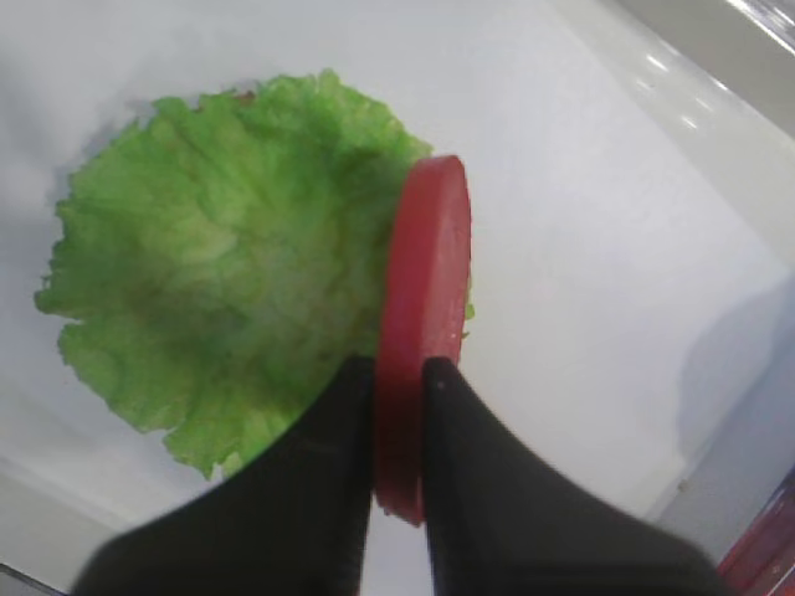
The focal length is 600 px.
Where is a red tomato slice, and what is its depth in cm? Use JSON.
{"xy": [424, 311], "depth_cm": 10.5}
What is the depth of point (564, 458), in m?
0.213
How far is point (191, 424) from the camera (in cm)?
18.0
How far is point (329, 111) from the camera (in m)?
0.163
